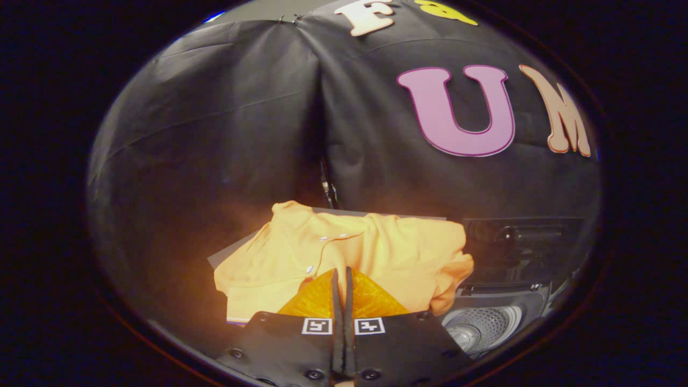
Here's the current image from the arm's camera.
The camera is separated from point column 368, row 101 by 42.8 cm.
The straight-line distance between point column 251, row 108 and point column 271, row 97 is 6.3 cm.
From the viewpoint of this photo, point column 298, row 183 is 47.6 cm away.
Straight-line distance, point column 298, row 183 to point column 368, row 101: 33.9 cm.
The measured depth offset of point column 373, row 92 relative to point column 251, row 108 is 7.3 cm.
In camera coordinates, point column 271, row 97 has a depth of 35.1 cm.
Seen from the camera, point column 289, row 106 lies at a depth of 38.6 cm.
